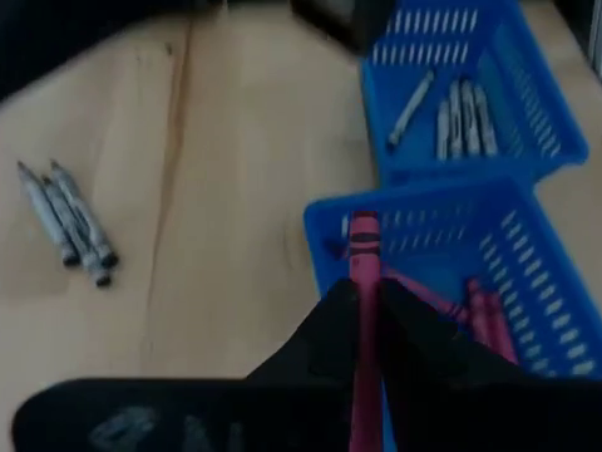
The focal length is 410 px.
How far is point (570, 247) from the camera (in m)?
0.254
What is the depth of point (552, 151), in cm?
24.3
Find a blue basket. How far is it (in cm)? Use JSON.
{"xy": [465, 38], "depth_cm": 30.6}
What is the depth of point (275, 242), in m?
0.249
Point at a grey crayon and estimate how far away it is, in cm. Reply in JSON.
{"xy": [33, 188], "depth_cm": 25.7}
